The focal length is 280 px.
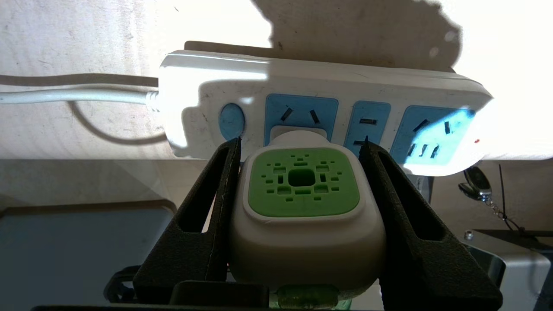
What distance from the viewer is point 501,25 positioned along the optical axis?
16.0cm

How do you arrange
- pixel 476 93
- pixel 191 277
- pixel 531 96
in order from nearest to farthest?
pixel 191 277, pixel 476 93, pixel 531 96

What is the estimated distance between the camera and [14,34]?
168mm

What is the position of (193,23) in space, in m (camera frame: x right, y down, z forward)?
(-0.049, -0.078, 0.162)

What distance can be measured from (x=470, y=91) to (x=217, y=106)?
12.3cm

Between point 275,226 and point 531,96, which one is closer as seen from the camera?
point 275,226

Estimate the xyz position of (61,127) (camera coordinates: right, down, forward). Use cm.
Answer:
(-15.6, -2.3, 20.2)

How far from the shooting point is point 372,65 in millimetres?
173

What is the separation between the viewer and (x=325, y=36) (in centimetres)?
16.5

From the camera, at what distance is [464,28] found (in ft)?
0.528

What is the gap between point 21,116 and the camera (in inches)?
7.77

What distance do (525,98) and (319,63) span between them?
0.478ft

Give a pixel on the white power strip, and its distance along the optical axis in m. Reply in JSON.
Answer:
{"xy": [345, 86], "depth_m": 0.133}

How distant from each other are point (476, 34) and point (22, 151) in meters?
0.327

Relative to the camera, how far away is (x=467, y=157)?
15.3 centimetres

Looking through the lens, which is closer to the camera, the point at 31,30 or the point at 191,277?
the point at 191,277

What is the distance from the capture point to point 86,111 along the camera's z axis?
194 millimetres

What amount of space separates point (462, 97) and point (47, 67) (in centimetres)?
24.2
